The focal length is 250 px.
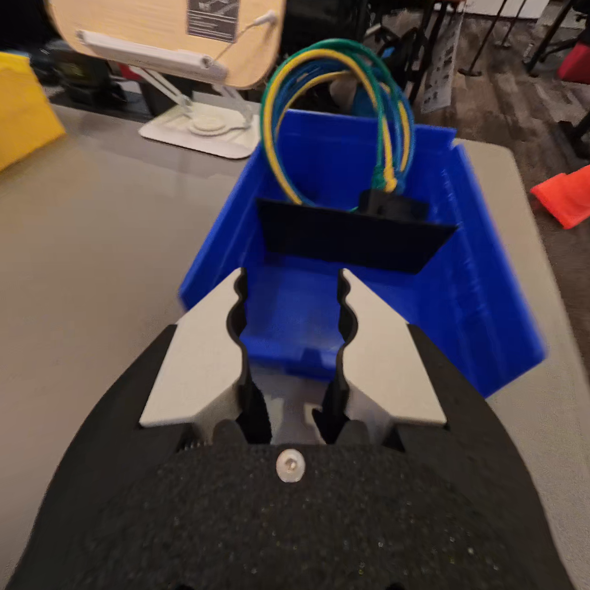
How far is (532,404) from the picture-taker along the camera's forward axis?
218 mm

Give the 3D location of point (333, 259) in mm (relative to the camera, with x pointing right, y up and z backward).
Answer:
(47, 43, -296)

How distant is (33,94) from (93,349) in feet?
1.485

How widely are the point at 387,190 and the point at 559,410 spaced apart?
10.15 inches

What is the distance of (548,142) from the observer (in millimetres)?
1895

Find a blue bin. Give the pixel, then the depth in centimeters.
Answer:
(463, 287), 20.8 centimeters

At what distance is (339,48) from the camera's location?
0.250 m

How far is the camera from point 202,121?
471mm

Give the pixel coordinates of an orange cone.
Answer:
(565, 198)

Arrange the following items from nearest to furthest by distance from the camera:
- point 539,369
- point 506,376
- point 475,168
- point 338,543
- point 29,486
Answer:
point 338,543 < point 506,376 < point 29,486 < point 539,369 < point 475,168

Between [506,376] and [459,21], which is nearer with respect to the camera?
[506,376]

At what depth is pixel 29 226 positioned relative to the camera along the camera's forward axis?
1.051 feet

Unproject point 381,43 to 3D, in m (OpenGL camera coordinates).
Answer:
(1.087, 3.173, -3.122)

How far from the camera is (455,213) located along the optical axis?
241mm

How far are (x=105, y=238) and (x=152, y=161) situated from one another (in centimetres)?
18.0

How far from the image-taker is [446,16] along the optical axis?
1.586 meters

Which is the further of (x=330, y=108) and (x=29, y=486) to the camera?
(x=330, y=108)

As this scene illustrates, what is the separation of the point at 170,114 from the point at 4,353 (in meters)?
0.499

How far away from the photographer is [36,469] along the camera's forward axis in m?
0.182

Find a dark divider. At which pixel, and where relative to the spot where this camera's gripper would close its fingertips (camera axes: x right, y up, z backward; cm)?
[344,242], offset (5.5, 4.1, -11.7)
